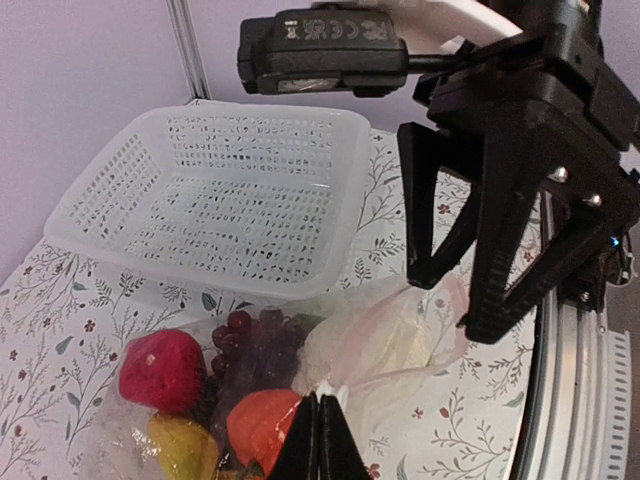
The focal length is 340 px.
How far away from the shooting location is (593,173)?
0.261 feet

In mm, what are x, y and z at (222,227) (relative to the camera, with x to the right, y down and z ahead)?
(-123, -11, 432)

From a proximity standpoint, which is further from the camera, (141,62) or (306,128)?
(141,62)

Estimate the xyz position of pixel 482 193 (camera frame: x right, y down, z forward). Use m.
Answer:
(0.051, -0.013, 0.097)

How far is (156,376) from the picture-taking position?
0.740 feet

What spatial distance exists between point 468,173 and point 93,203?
1.395 ft

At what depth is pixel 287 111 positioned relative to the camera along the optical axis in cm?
41.6

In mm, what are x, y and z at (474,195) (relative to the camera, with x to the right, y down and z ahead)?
(82, -21, 165)

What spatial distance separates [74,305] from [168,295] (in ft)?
0.475

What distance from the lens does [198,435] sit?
216 mm

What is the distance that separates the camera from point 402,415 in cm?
27.5

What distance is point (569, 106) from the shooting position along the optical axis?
7.0 cm

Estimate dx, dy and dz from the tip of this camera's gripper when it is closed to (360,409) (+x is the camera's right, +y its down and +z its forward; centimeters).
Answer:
(3.9, 10.5, 18.6)

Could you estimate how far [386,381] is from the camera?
0.289 metres

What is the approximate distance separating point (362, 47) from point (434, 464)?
31.2 cm

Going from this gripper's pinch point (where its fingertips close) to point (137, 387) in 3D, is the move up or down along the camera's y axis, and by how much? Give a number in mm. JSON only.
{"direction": "down", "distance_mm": 64}

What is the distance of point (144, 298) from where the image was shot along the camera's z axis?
0.368m

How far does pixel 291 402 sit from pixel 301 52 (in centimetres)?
19.8

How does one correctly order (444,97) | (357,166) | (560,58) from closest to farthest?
(560,58) → (444,97) → (357,166)

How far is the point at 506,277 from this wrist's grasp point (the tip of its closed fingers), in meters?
0.072

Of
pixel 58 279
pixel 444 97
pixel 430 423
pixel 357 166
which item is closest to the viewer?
pixel 444 97

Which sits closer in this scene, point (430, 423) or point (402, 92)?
point (430, 423)

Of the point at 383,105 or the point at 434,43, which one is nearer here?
the point at 434,43

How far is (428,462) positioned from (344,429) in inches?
9.72

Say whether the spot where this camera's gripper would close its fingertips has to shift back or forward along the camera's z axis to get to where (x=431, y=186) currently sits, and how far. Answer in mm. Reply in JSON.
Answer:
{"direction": "forward", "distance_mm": 56}

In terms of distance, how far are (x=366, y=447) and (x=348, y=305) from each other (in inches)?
5.77

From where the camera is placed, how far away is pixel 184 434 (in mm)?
211
